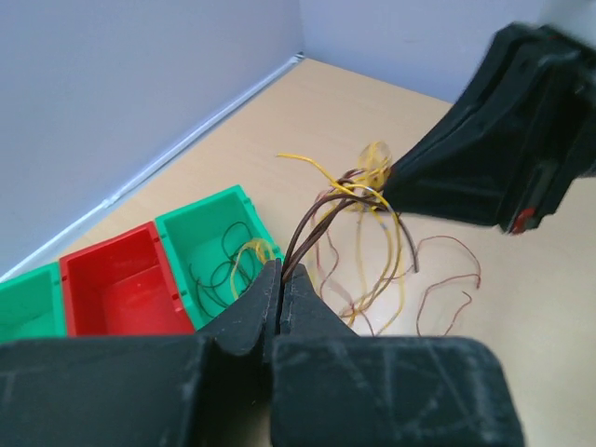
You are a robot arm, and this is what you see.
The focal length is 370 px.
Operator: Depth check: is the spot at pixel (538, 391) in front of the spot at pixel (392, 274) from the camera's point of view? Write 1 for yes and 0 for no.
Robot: 1
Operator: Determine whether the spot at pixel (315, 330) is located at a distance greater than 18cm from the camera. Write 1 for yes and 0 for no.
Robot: 0
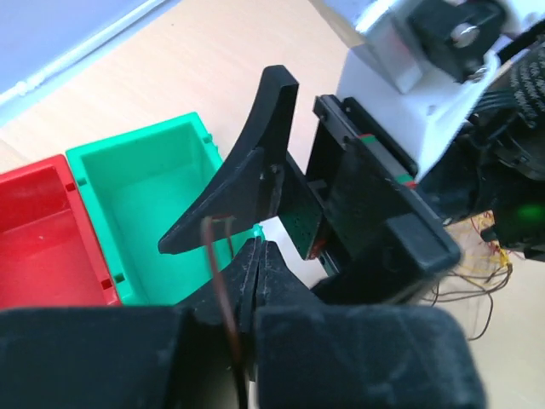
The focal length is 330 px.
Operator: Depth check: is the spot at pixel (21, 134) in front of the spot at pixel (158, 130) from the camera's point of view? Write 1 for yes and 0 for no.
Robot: 0
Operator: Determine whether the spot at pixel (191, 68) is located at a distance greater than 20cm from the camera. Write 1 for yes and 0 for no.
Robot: 1
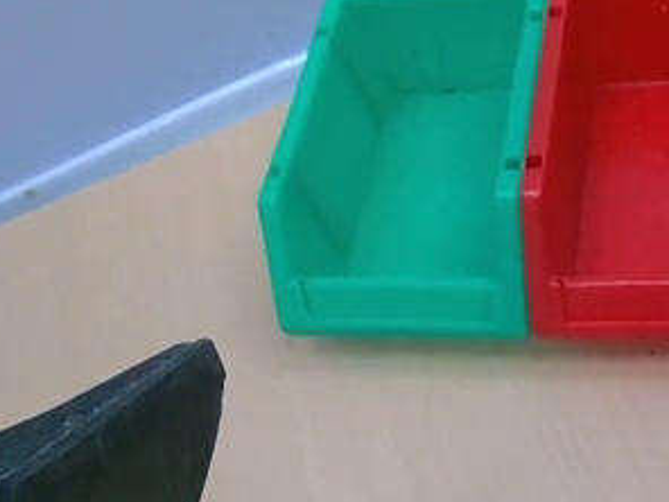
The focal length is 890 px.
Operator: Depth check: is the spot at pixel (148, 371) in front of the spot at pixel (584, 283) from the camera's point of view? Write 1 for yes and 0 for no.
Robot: 1
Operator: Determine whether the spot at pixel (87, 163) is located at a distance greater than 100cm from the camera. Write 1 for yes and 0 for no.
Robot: 0
